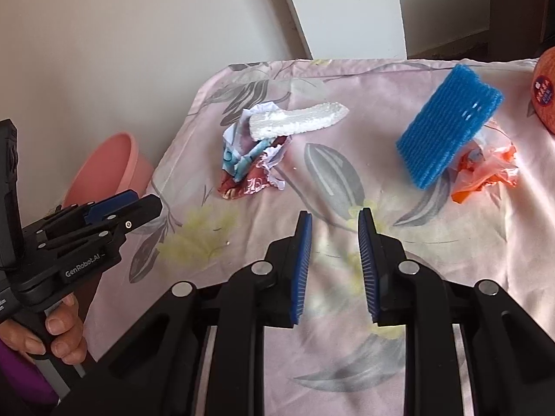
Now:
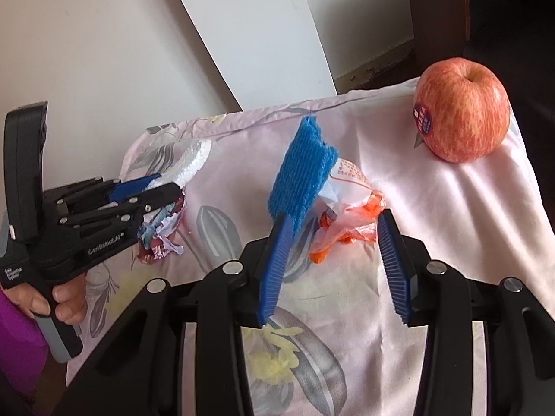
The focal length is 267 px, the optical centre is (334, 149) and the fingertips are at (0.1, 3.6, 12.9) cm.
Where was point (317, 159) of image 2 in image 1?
[484, 98]
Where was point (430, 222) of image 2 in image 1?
[543, 181]
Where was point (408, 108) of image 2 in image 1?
[524, 82]
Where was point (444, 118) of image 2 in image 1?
out of view
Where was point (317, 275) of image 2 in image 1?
[447, 219]
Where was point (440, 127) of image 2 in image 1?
out of view
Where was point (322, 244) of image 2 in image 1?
[470, 183]
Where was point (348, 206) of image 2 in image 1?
[495, 150]
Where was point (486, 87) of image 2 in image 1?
out of view
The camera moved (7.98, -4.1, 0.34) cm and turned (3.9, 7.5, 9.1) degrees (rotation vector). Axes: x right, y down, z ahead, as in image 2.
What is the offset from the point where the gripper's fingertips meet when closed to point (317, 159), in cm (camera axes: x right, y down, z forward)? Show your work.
In image 1: (484, 98)
Lens distortion: too large to triangulate
Estimated depth ≈ 15.7 cm
Right of the camera = (x − centre x) × depth / focal length = (317 − 334) × 15.7 / 267 = -1.0 cm
Down from the camera = (y − centre y) × depth / focal length = (159 − 149) × 15.7 / 267 = 0.6 cm
From the fingertips = (right, down, depth) − fingertips = (-1.0, 0.6, 15.7) − (0.1, 3.6, 12.9) = (-1.1, -3.0, 2.8) cm
Would closing now pinch that exact spot? no
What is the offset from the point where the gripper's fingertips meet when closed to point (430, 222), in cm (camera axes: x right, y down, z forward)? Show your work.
In image 1: (543, 181)
Lens distortion: too large to triangulate
Estimated depth ≈ 18.1 cm
Right of the camera ≈ 7.1 cm
Down from the camera ≈ 5.3 cm
From the fingertips = (right, down, depth) − fingertips = (7.1, 5.3, 18.1) − (0.1, 3.6, 12.9) = (7.0, 1.7, 5.2) cm
Would closing now pinch that exact spot? no
